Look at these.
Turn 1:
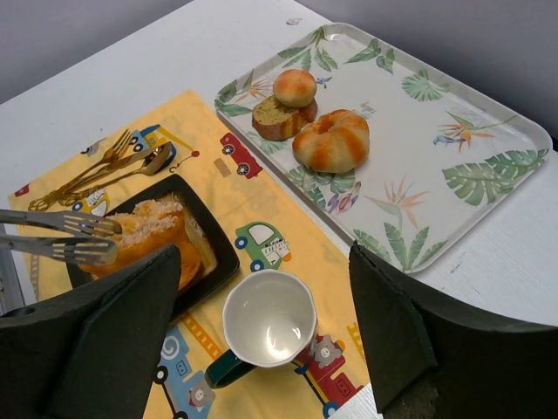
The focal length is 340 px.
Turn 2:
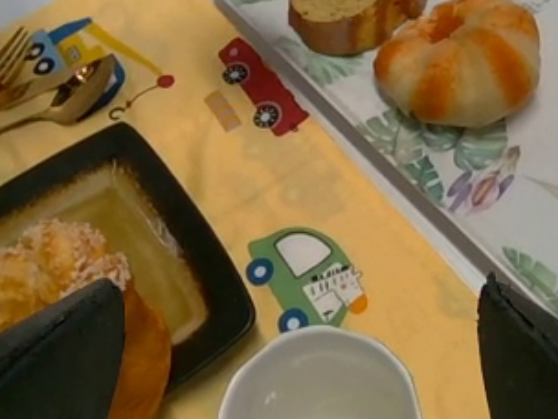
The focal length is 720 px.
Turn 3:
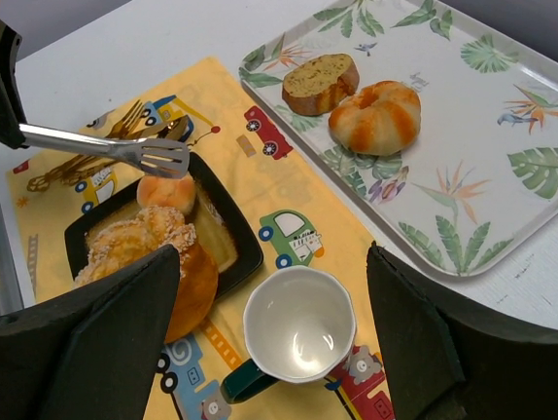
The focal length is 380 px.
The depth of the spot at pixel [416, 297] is 95 mm.
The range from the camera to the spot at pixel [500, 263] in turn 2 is 410 mm.
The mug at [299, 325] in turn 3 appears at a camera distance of 358 mm.
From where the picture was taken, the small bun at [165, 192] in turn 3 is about 428 mm away.
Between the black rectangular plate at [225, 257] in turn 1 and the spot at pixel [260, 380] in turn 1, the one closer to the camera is the spot at pixel [260, 380] in turn 1.
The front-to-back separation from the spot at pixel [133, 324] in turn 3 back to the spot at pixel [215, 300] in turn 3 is 309 mm.
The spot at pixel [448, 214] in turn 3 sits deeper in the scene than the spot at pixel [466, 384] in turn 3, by 334 mm.
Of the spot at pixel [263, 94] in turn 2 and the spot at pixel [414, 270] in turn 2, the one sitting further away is the spot at pixel [263, 94] in turn 2.
